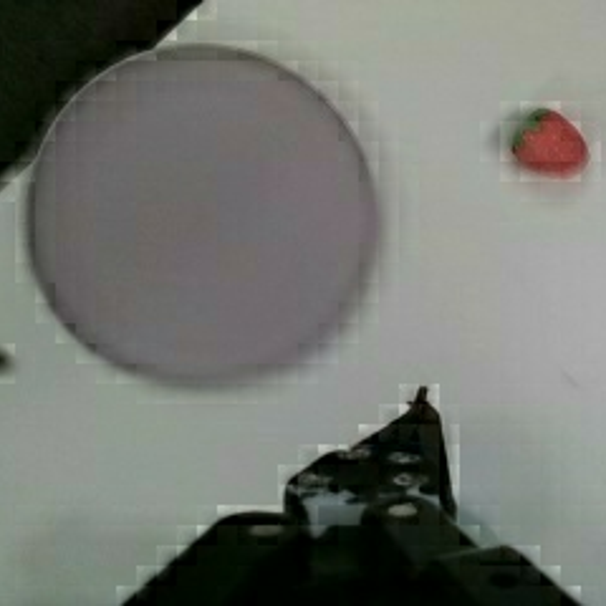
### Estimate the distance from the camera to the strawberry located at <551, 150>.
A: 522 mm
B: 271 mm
A

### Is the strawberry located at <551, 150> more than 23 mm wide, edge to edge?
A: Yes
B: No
A

